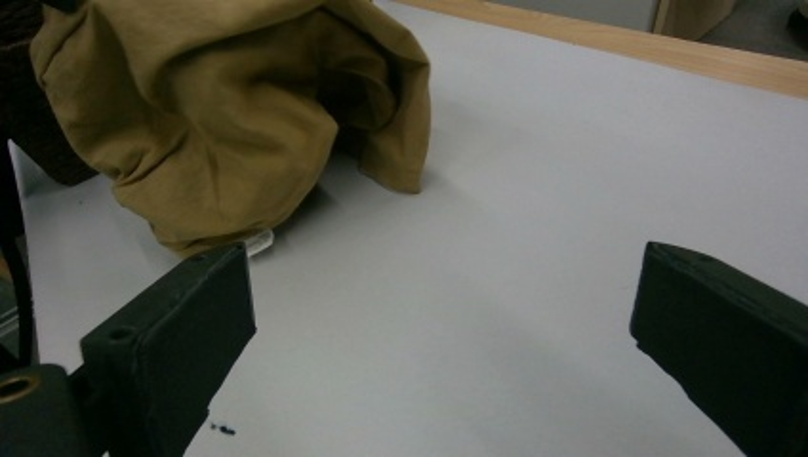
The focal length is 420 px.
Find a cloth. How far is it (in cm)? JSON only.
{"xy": [220, 94], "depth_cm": 22.1}
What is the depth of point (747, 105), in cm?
29.8
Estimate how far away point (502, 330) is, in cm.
21.2
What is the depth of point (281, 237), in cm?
28.9
